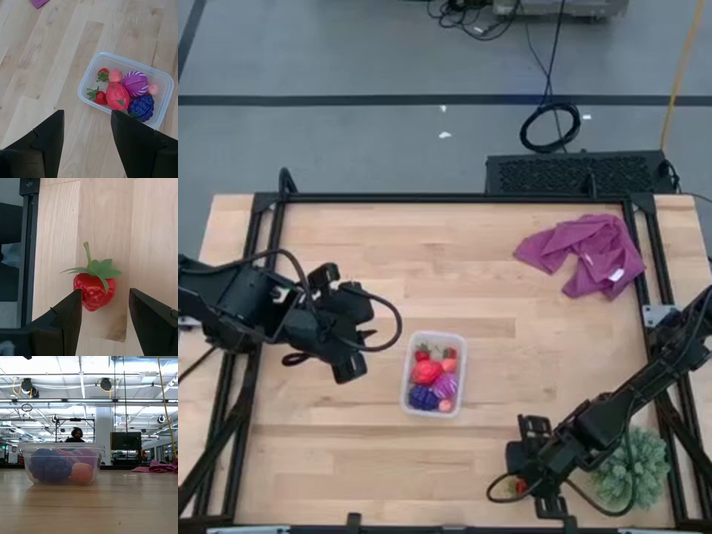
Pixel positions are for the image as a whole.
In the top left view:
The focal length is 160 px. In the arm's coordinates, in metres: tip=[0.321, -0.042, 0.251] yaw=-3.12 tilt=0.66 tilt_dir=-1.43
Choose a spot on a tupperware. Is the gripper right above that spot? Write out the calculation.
Tupperware: pixel (162, 81)
Going straight down, the gripper lands at: (89, 133)
Error right in the picture: about 0.154 m
Error up in the picture: about 0.104 m
Picture right, in the arm's axes = (cos(yaw), sin(yaw)) = (cos(-3.12), sin(-3.12)) = (-1.000, -0.022)
Picture up, in the arm's axes = (-sin(yaw), cos(yaw)) = (0.022, -1.000)
Move = error right * picture right + error up * picture up = 0.154 * (-1.000, -0.022) + 0.104 * (0.022, -1.000) = (-0.152, -0.107) m
Target = tip + move = (0.321, -0.042) + (-0.152, -0.107) = (0.169, -0.149) m
Distance to move = sqrt((-0.152)^2 + (-0.107)^2) = 0.186 m
Lined up (within 0.02 m)? 0.186 >= 0.02, so no
